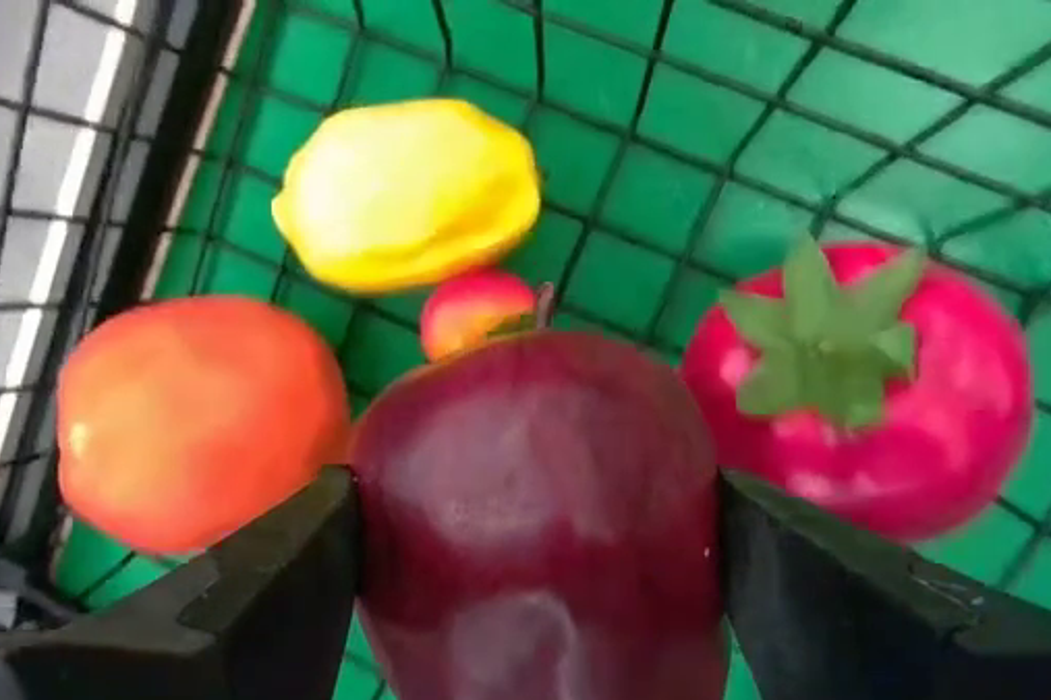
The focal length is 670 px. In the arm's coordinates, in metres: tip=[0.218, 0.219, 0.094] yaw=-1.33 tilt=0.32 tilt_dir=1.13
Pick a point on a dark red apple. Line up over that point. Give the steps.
Dark red apple: at (537, 527)
Going straight down, the gripper lands at: (538, 496)
Offset right in the image: about 0.004 m
Offset up in the image: about 0.003 m
Image right, in the arm's axes = (cos(yaw), sin(yaw)) = (cos(-1.33), sin(-1.33)) = (0.238, -0.971)
Image up, in the arm's axes = (-sin(yaw), cos(yaw)) = (0.971, 0.238)
Move = offset right * image right + offset up * image up = 0.004 * (0.238, -0.971) + 0.003 * (0.971, 0.238) = (0.004, -0.003) m
New position = tip + move = (0.218, 0.219) + (0.004, -0.003) = (0.222, 0.216) m
Length of the move = sqrt(0.004^2 + (-0.003)^2) = 0.005 m
Lined up already (within 0.02 m)? 0.005 < 0.02, so yes
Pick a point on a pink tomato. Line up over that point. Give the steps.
Pink tomato: at (865, 384)
Going straight down, the gripper lands at: (538, 496)
Offset right in the image: about 0.057 m
Offset up in the image: about 0.015 m
Image right, in the arm's axes = (cos(yaw), sin(yaw)) = (cos(-1.33), sin(-1.33)) = (0.238, -0.971)
Image up, in the arm's axes = (-sin(yaw), cos(yaw)) = (0.971, 0.238)
Move = offset right * image right + offset up * image up = 0.057 * (0.238, -0.971) + 0.015 * (0.971, 0.238) = (0.028, -0.052) m
New position = tip + move = (0.218, 0.219) + (0.028, -0.052) = (0.246, 0.167) m
Length of the move = sqrt(0.028^2 + (-0.052)^2) = 0.059 m
Lined up already (within 0.02 m)? 0.059 >= 0.02, so no
